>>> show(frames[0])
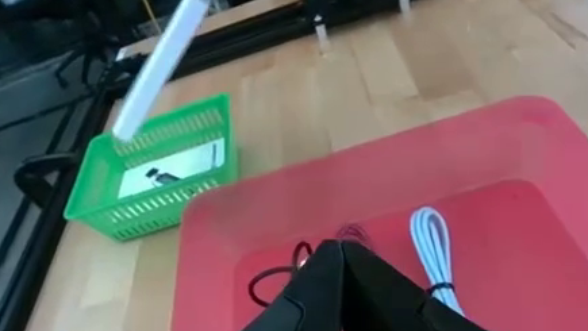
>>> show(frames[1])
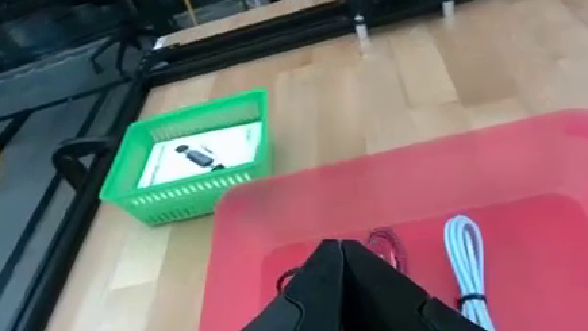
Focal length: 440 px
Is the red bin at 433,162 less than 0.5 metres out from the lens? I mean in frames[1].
yes
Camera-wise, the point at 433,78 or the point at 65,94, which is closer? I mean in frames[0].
The point at 433,78 is nearer the lens.
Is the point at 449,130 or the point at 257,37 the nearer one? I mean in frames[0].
The point at 449,130, I think.
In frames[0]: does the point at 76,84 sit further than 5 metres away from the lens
no
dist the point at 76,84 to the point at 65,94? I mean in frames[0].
It comes to 0.096 metres.
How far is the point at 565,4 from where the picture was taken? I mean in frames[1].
The point at 565,4 sits about 0.487 metres away.
